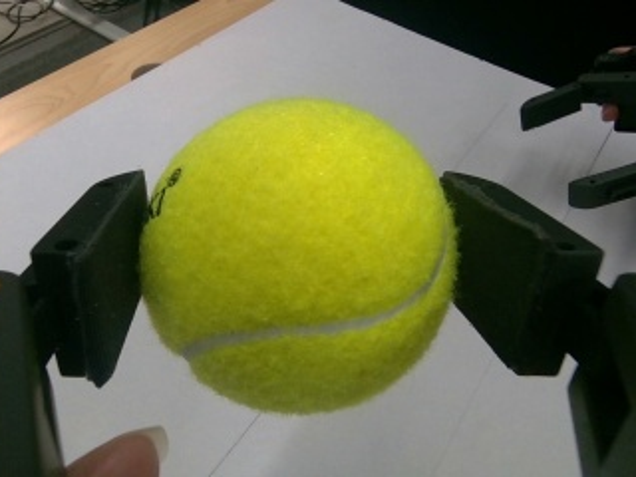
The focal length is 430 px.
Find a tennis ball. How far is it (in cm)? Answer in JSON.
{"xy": [295, 255], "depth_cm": 7.9}
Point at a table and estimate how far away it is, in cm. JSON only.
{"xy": [440, 60], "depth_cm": 48.4}
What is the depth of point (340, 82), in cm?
44.6
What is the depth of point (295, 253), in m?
0.079
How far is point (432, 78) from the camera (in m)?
0.461
